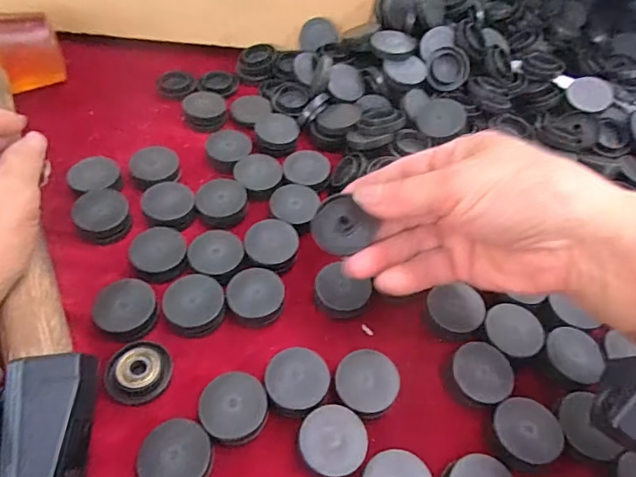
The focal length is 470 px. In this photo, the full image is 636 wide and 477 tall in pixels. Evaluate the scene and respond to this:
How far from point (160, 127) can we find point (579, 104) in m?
0.32

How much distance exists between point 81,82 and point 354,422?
33.4cm

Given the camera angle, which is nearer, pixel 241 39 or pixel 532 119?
pixel 532 119

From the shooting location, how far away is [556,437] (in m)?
0.23

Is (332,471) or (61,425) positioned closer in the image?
(61,425)

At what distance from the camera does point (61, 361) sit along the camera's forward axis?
0.21 metres

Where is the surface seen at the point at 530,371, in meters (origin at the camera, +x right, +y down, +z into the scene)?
(0.123, 0.077, 0.275)

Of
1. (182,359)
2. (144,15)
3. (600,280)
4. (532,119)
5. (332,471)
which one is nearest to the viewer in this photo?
(600,280)

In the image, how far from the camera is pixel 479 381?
247mm

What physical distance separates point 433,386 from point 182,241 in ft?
0.55

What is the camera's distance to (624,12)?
0.47 m

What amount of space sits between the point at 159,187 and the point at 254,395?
149 mm

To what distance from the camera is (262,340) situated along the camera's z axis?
0.27 meters

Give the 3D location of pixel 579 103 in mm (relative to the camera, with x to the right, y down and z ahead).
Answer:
(201, -104, 365)

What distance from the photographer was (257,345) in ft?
0.87

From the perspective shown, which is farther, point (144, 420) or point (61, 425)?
point (144, 420)

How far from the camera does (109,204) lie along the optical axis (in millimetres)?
296

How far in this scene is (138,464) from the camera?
8.62 inches

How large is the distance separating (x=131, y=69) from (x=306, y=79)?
0.479ft

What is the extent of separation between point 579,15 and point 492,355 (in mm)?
379

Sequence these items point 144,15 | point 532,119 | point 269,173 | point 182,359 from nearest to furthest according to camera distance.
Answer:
1. point 182,359
2. point 269,173
3. point 532,119
4. point 144,15

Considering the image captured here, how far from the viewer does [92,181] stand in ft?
1.01

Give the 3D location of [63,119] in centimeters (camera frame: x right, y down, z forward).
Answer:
(-19.0, -8.8, 35.2)
